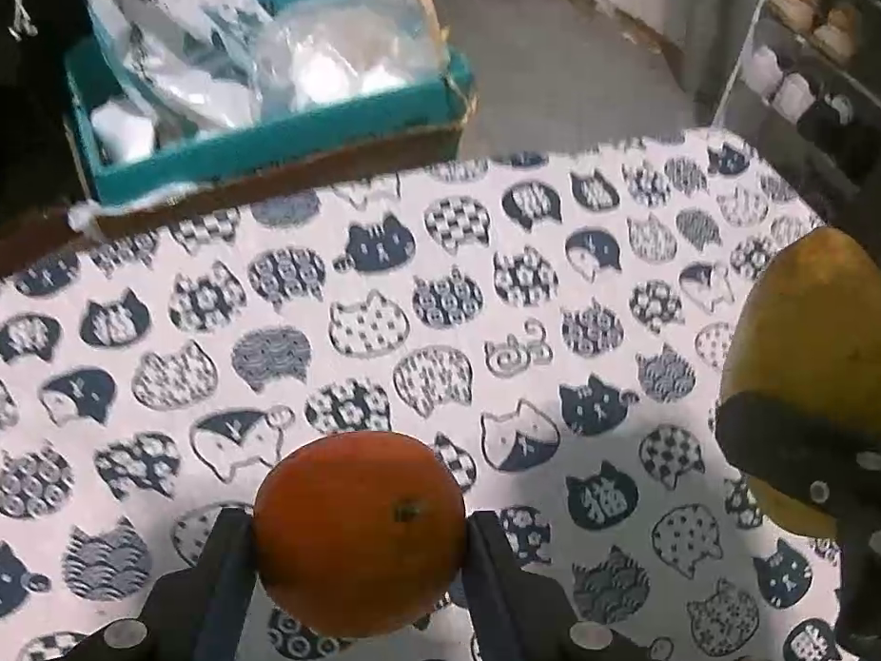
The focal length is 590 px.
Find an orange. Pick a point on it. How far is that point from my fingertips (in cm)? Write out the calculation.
Where the fingertips would meet: at (352, 524), depth ≈ 13.1 cm
Orange: at (360, 522), depth ≈ 10.1 cm
Ahead = object depth - fingertip depth = 10.1 - 13.1 = -3.0 cm
Right of the fingertips ≈ 0.1 cm
Down from the fingertips ≈ -0.8 cm
Distance = sqrt(ahead^2 + right^2 + down^2) = sqrt((-3.0)^2 + 0.1^2 + (-0.8)^2) = 3.1 cm
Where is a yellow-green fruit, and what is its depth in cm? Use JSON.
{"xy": [825, 338], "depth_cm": 10.1}
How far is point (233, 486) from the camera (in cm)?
25.7
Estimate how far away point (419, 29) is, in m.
0.448
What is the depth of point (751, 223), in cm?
35.1
